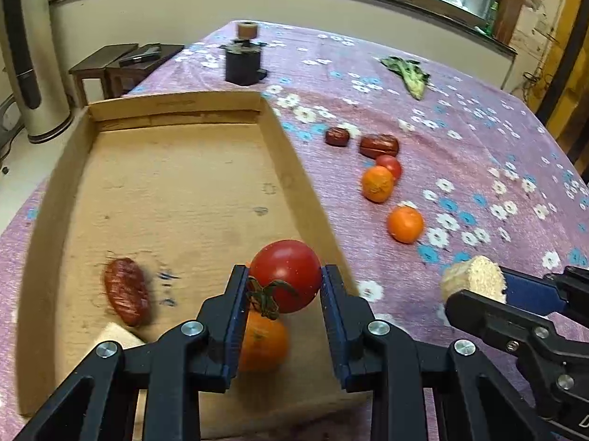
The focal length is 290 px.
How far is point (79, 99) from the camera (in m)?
1.206
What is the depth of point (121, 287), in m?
0.145
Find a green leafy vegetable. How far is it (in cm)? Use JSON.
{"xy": [415, 78], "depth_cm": 47.6}
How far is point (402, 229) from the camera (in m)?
0.226
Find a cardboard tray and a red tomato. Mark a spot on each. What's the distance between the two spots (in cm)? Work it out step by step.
Cardboard tray: at (179, 184), depth ≈ 24.2 cm
Red tomato: at (289, 262), depth ≈ 10.7 cm
Offset in the image plane ≈ 10.0 cm
Depth offset = 24.2 - 10.7 = 13.5 cm
Total distance = sqrt(offset in the image plane^2 + depth offset^2) = sqrt(10.0^2 + 13.5^2) = 16.8 cm
